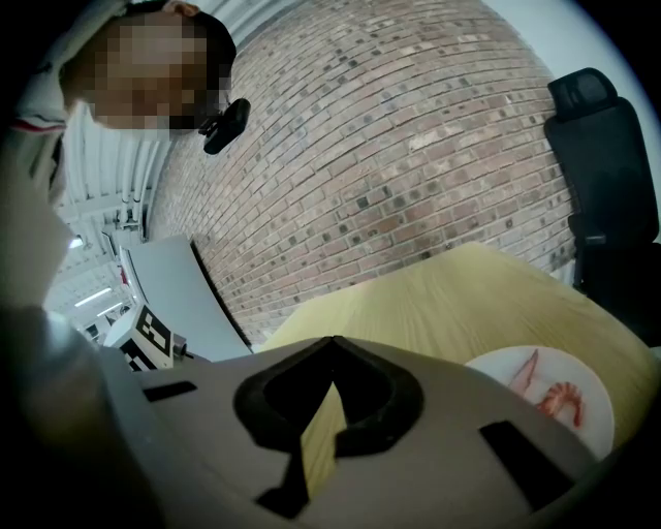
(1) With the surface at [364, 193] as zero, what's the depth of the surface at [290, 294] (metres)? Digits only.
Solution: 0.294
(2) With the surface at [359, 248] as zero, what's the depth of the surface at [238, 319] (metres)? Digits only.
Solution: 0.542
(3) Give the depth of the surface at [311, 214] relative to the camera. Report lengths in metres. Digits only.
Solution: 0.674
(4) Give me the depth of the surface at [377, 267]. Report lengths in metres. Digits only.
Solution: 0.651
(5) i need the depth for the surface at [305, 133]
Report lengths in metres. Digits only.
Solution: 0.561
